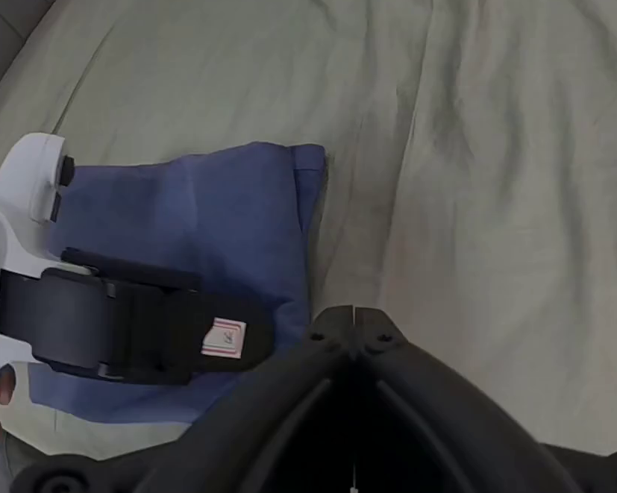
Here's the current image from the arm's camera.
Estimate the distance that separates pixel (284, 60) and pixel (572, 228).
1: 14.8 centimeters
2: 25.2 centimeters
3: 8.7 centimeters
=> 2
Tell me the distance from the camera to pixel (5, 195).
1: 15.5 centimeters
2: 9.1 centimeters
=> 1
Estimate the true distance between pixel (5, 195) and pixel (0, 242).
1: 2.7 centimeters
2: 1.3 centimeters
=> 1
How far does the camera sit from pixel (174, 154)?
1: 34.3 centimeters
2: 63.4 centimeters
3: 217.2 centimeters
4: 117.4 centimeters
=> 1
What is the distance between the camera and pixel (284, 60)?
1: 32.2 centimeters
2: 70.7 centimeters
3: 155.4 centimeters
=> 1
am i right that pixel (418, 361) is further from camera than pixel (402, 7)
1: Yes
2: No
=> 2
